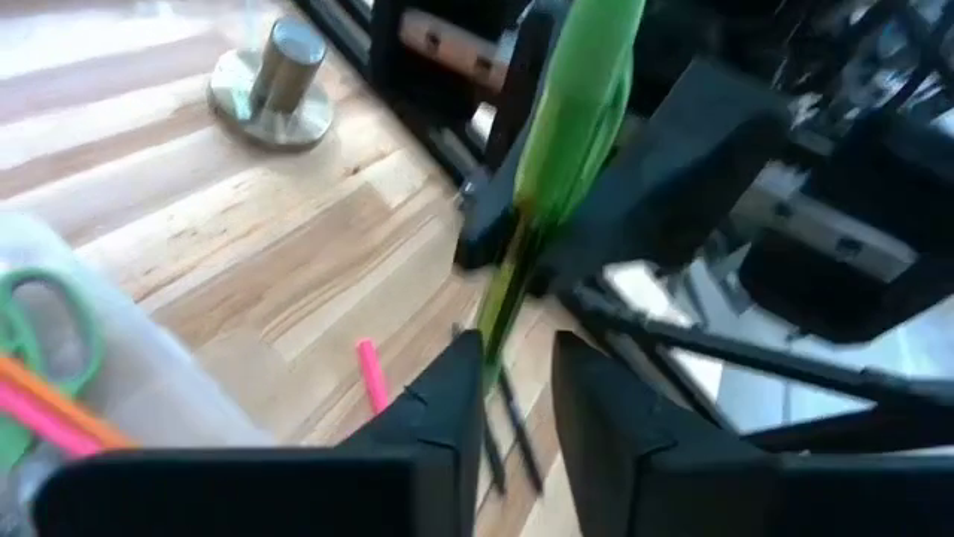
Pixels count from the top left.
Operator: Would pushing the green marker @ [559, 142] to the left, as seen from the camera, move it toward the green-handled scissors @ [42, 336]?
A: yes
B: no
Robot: A
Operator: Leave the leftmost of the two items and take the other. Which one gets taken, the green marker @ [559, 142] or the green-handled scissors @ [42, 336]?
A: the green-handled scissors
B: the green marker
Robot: B
